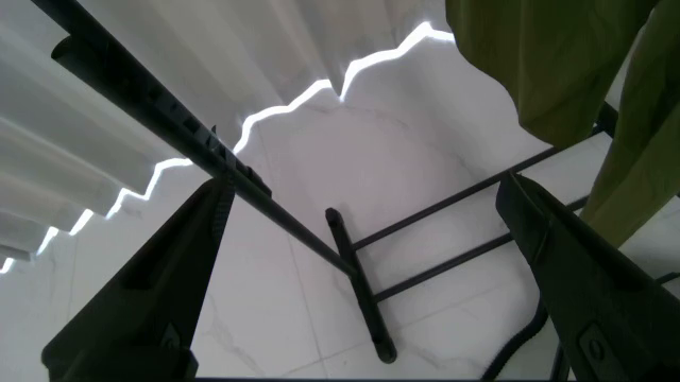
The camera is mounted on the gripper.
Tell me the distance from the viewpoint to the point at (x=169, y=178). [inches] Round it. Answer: ~49 inches
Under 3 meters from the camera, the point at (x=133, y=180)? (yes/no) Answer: yes
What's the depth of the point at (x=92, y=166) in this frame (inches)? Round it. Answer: ~42 inches
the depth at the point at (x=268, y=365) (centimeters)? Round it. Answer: ~85 centimeters
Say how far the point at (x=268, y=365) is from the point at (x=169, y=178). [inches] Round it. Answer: ~30 inches
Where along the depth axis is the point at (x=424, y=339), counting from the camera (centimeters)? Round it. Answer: ~76 centimeters
